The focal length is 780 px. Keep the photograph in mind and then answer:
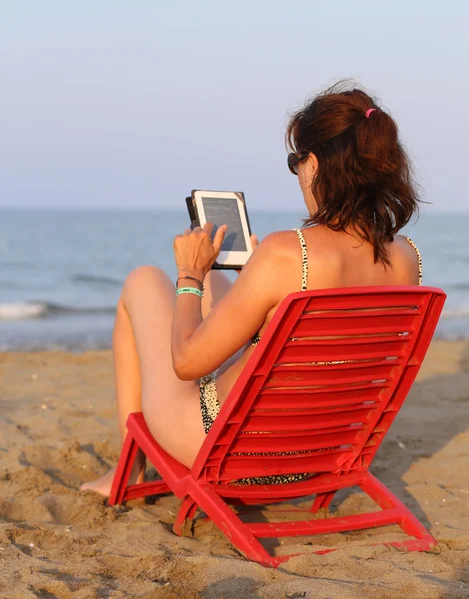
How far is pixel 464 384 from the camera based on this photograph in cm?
582

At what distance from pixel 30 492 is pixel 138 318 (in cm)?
93

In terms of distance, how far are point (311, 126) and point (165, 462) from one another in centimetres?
128

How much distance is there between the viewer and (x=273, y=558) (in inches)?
94.8

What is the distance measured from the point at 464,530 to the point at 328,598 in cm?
105

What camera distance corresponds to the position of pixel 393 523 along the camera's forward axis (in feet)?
9.32

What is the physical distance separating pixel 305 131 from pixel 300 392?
32.0 inches

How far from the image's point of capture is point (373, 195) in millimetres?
2338

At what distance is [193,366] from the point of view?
2.41 m

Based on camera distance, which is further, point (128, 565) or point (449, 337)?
point (449, 337)

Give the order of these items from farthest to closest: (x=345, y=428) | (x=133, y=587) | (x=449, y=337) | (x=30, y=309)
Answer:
(x=30, y=309), (x=449, y=337), (x=345, y=428), (x=133, y=587)

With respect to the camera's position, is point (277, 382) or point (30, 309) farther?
point (30, 309)

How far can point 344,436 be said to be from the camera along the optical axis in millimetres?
2746

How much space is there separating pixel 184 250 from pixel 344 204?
0.57 m

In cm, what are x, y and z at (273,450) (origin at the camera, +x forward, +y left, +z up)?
(260, -13, -51)

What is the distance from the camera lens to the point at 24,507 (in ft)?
10.5

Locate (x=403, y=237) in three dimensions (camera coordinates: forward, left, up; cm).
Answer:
(262, -57, 21)

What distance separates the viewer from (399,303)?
93.7 inches

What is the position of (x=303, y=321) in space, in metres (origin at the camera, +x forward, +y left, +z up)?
(2.26, -0.20, -0.07)

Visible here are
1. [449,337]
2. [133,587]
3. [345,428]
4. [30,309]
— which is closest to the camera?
[133,587]

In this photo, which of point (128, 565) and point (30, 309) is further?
point (30, 309)

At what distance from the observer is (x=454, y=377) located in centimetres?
614

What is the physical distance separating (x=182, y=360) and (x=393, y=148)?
0.91m
